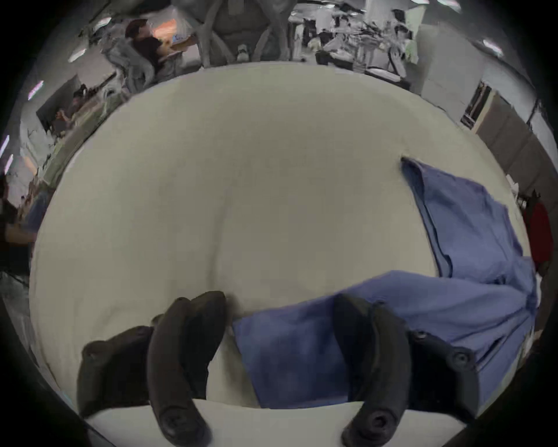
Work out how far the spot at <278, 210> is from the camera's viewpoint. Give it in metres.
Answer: about 0.121 metres
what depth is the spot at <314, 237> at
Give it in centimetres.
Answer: about 11.1 centimetres
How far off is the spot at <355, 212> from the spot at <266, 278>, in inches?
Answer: about 3.2 inches
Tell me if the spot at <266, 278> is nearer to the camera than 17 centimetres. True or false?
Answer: true
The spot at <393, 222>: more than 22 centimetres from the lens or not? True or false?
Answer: false
